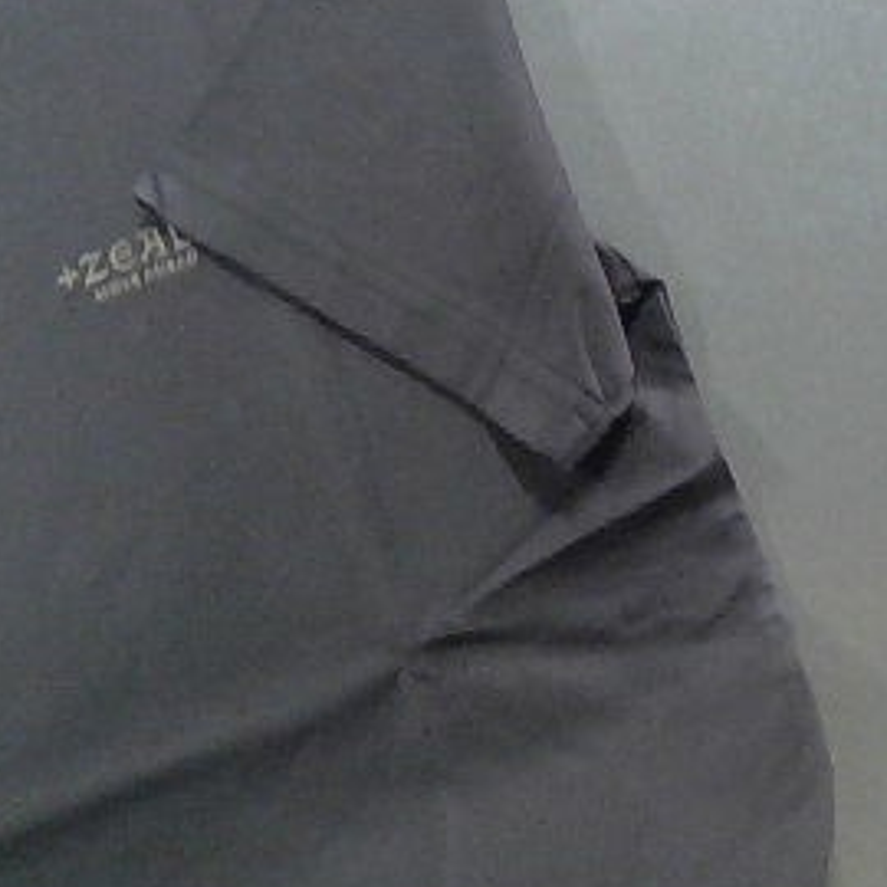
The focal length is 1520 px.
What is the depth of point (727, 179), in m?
0.46
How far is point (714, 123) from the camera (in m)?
0.46
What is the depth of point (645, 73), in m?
0.47
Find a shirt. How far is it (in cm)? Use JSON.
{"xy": [221, 773], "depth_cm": 44.1}
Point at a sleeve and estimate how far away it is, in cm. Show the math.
Position in the image: (369, 165)
Edges: (140, 190), (526, 70)
Size in pixels = sqrt((526 - 140)**2 + (190 - 70)**2) = 404 px
Physical size ~ 12.8 cm
Distance from the camera = focal length * physical size / size in pixels = 1520 * 12.8 / 404 = 48.2 cm
